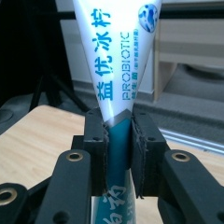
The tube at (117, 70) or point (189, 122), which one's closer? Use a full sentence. Comparing point (189, 122) with the tube at (117, 70), the nearer to the camera is the tube at (117, 70).
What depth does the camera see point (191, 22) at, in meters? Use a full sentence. The depth of point (191, 22) is 1.176m.
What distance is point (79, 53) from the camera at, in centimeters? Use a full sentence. The distance from the camera to point (79, 53) is 160.2cm.
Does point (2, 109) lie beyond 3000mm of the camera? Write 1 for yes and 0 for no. 0
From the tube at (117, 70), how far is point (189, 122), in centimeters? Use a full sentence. In the real scene, the tube at (117, 70) and point (189, 122) are separated by 137.3cm, point to point.
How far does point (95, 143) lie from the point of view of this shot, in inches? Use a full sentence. Seen from the camera, point (95, 143) lies at a depth of 2.9in.
